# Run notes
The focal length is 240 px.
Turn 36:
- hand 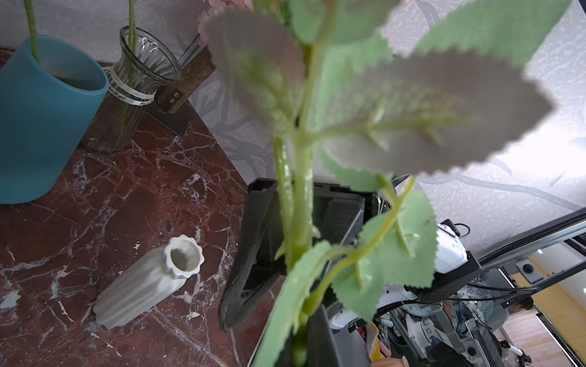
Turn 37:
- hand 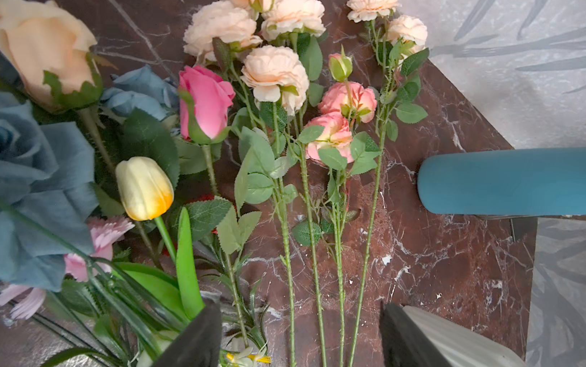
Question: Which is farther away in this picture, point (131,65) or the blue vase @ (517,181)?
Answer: The blue vase @ (517,181)

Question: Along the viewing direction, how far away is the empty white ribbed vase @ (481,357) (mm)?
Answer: 287 mm

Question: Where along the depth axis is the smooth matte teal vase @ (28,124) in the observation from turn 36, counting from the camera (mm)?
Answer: 268 mm

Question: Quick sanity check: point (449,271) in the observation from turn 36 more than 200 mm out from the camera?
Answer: Yep

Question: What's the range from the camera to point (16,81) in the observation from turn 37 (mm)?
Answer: 164 mm

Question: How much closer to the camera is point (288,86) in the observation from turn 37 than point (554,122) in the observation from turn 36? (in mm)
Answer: 331 mm

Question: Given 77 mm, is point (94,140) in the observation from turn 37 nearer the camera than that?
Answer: Nope

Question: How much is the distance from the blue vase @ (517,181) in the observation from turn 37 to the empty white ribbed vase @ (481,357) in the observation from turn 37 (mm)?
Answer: 209 mm

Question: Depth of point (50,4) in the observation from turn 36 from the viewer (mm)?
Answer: 453 mm

